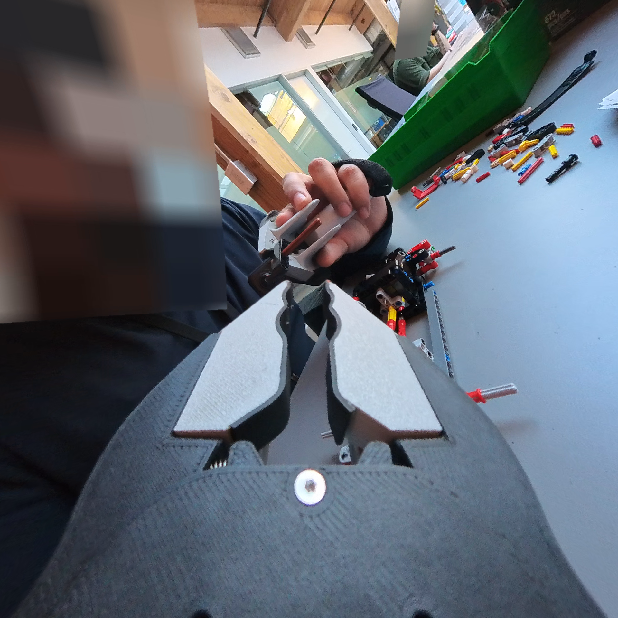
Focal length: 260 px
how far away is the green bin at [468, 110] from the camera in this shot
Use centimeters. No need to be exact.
43 centimeters

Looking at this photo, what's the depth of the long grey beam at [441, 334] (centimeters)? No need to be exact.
19 centimeters

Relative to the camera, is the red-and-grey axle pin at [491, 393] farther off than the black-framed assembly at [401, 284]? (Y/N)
N

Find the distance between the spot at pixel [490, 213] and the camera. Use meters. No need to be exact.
0.27 meters

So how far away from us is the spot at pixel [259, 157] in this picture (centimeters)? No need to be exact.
100 centimeters

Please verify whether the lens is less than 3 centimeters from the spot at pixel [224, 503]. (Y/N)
N

